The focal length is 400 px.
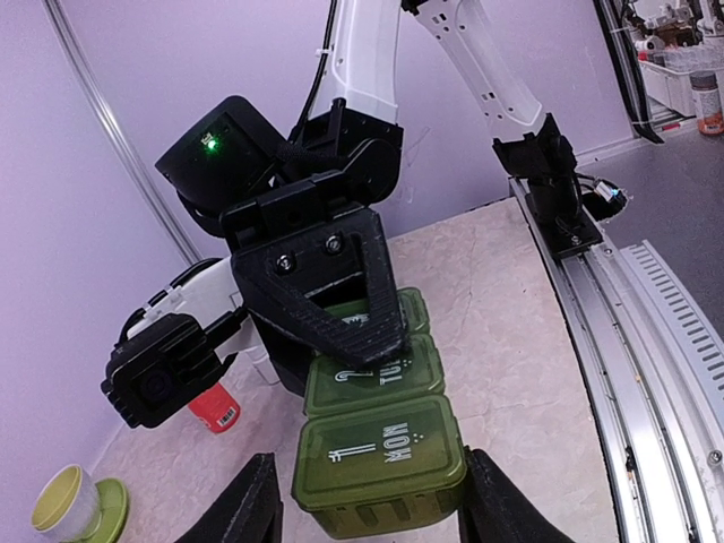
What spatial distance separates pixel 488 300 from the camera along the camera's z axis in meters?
0.451

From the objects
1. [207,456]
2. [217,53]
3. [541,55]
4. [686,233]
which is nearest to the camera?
[686,233]

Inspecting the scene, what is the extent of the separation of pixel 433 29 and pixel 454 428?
1.347 feet

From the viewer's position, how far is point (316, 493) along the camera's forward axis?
0.082m

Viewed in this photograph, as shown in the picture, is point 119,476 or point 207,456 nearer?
point 207,456

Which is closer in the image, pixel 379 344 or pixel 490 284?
pixel 379 344

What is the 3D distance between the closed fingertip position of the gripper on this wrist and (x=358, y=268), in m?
0.086

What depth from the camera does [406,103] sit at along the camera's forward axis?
0.674m

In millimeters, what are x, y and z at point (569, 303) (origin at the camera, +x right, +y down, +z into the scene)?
(214, 33, 377)

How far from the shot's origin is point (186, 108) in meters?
0.739

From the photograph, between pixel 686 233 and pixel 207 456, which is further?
pixel 207 456

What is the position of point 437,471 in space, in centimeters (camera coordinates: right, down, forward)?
(1.6, 4.4, 8.0)

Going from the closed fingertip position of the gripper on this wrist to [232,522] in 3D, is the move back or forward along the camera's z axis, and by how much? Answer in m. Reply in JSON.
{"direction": "back", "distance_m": 0.032}

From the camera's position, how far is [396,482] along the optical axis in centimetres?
8.0

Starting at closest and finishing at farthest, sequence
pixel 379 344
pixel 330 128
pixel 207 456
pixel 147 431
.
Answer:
pixel 379 344, pixel 330 128, pixel 207 456, pixel 147 431

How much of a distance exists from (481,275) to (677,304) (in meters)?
0.252

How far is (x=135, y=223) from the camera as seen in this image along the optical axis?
31.24 inches

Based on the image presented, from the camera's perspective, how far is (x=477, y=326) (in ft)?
1.388

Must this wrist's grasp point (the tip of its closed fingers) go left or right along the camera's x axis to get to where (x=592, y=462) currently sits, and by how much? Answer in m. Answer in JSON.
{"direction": "right", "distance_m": 0.164}

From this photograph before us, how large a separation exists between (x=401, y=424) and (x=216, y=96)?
0.798m

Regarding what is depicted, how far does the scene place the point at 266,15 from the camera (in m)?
0.617

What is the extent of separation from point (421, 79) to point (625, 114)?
15.51 inches

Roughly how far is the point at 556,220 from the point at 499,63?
0.196m

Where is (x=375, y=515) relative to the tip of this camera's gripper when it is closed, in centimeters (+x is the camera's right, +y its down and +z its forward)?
(0.1, 0.5, -1.3)

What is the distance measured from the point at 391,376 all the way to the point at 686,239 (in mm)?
436

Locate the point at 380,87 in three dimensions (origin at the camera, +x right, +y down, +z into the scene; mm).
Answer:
(13, -137, 277)

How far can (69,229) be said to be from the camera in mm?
627
